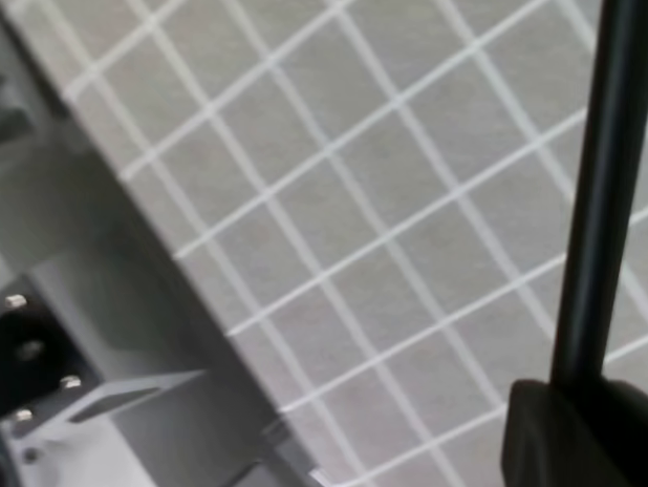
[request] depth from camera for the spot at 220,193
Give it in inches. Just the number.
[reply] 12.6
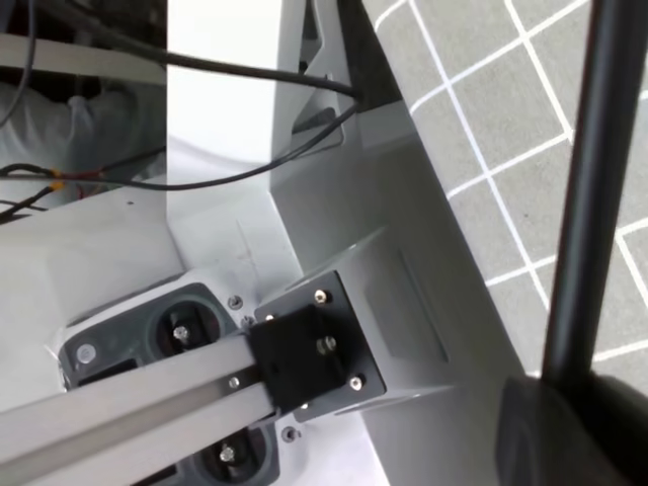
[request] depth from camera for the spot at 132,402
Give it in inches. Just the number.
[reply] 9.6
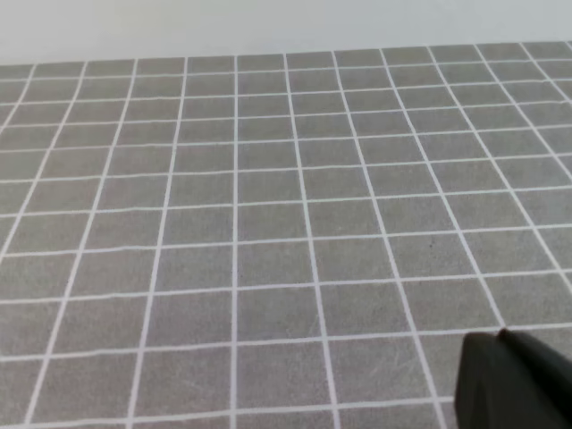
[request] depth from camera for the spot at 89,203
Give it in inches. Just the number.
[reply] 15.2
